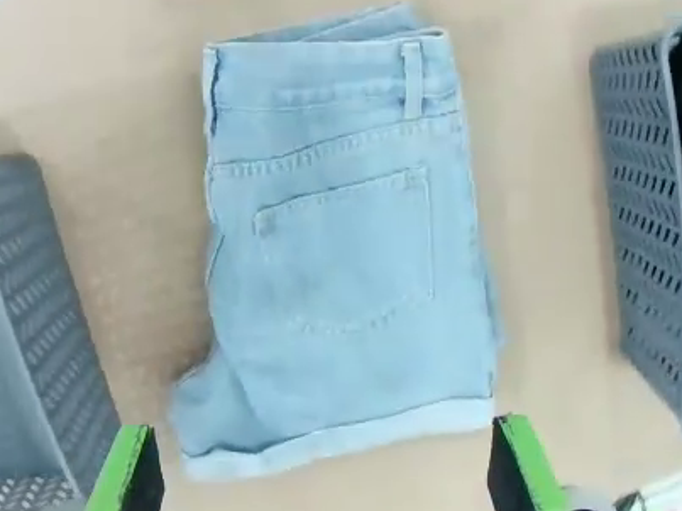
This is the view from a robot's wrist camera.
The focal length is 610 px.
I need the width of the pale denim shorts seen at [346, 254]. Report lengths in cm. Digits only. 19.6
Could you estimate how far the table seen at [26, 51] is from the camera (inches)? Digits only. 16.8
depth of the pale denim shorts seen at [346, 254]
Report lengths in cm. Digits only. 44.4
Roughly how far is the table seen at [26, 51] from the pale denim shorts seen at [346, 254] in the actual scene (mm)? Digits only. 293
